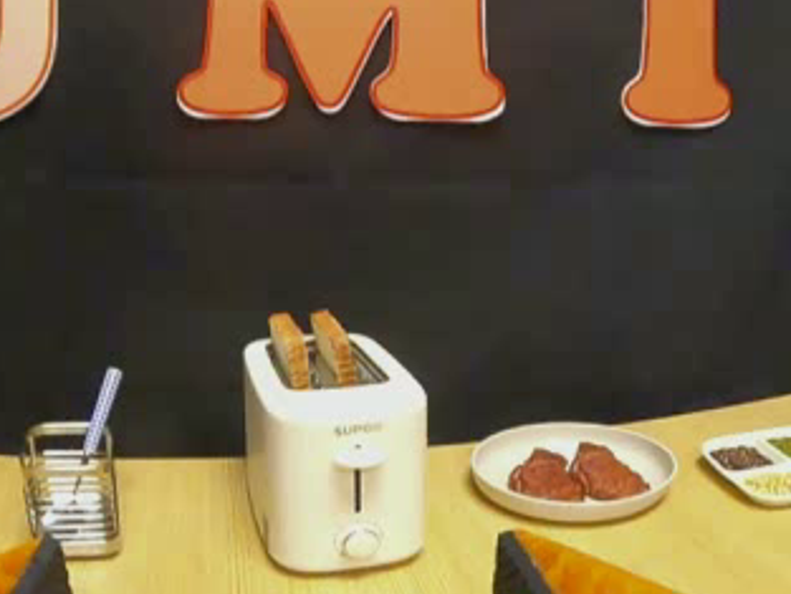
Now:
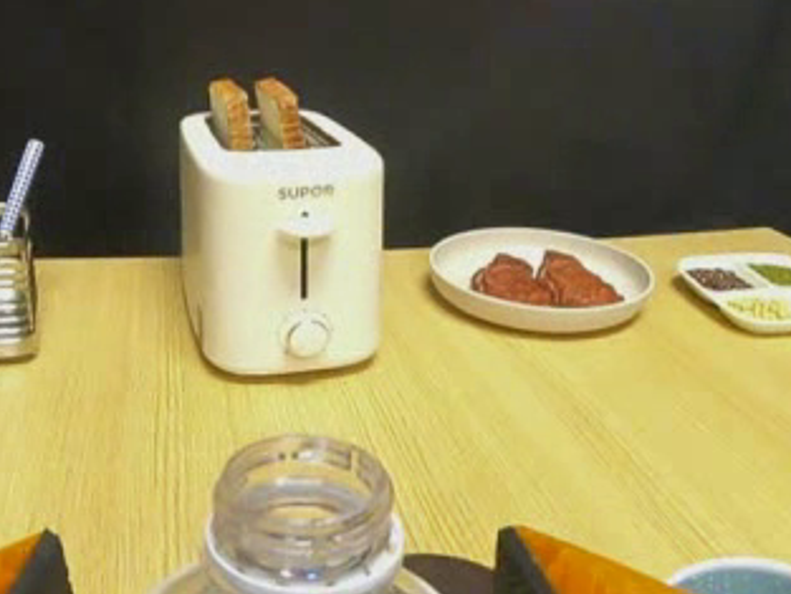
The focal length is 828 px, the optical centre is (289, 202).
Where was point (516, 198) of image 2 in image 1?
[554, 390]
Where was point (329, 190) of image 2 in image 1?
[379, 426]
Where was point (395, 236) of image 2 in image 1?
[439, 444]
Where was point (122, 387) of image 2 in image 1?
[198, 585]
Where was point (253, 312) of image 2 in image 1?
[313, 524]
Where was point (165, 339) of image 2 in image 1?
[234, 542]
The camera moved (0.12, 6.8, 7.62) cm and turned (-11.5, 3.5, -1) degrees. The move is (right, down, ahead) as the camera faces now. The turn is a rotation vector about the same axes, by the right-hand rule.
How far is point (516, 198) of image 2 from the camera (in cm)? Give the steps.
Same point in image 1: (554, 390)
Lens distortion: too large to triangulate
Estimated depth ~ 86.3 cm
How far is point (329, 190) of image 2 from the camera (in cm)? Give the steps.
Same point in image 1: (379, 426)
Lens distortion: too large to triangulate
Estimated depth ~ 47.1 cm
